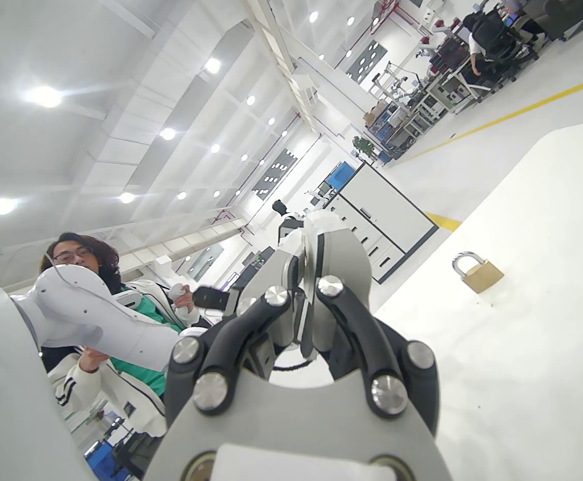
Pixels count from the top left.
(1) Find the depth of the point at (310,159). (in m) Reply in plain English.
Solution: Measured from the camera, the point at (310,159) is 6.10 metres away.
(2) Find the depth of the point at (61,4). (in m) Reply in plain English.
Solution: Measured from the camera, the point at (61,4) is 1.68 metres away.
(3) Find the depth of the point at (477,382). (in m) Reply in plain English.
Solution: Measured from the camera, the point at (477,382) is 0.26 metres away.
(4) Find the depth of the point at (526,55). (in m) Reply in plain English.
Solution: Measured from the camera, the point at (526,55) is 3.38 metres away.
